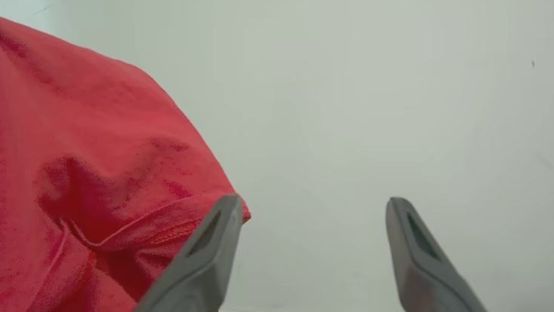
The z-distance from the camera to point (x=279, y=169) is 0.777 m.
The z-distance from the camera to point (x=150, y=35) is 0.832 m.
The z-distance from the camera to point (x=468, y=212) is 0.634 m.
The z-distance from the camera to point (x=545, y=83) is 0.542 m.
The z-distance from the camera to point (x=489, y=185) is 0.609 m.
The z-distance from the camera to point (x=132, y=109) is 0.213 m.
